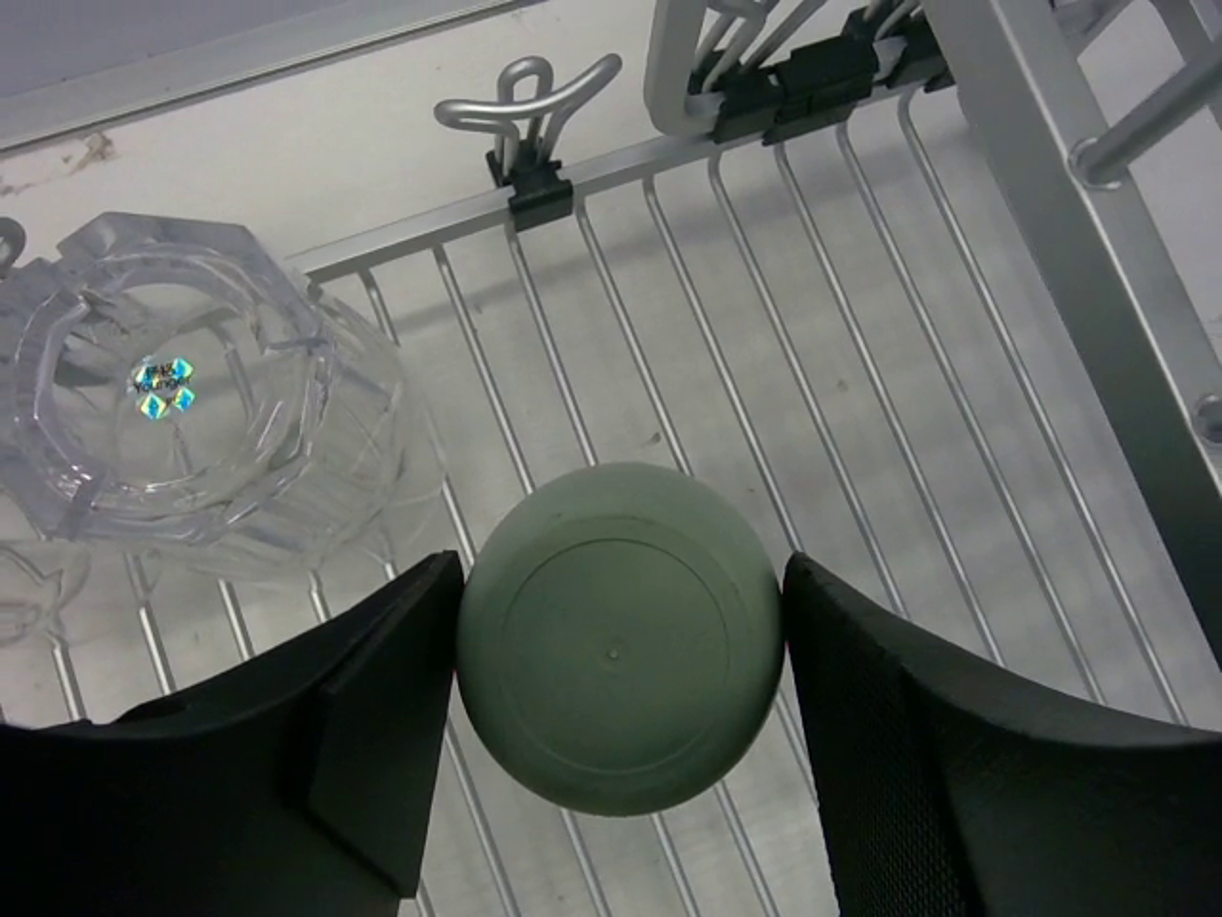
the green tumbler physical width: 54 mm
